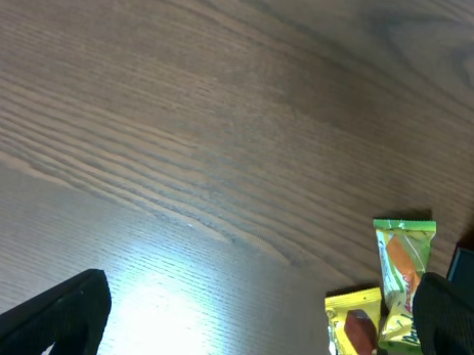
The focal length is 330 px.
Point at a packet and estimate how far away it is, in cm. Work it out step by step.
Location: (351, 308)
Edges: (329, 325), (379, 320)
Apparent size = √((379 - 329)² + (325 - 320)²) = 50 px
Physical size ≈ 4.6 cm
Depth = focal length × physical size / apparent size = 330 × 4.6 / 50 = 30.4 cm
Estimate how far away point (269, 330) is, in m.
0.323
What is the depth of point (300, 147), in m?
0.326
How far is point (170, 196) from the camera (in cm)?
31.9
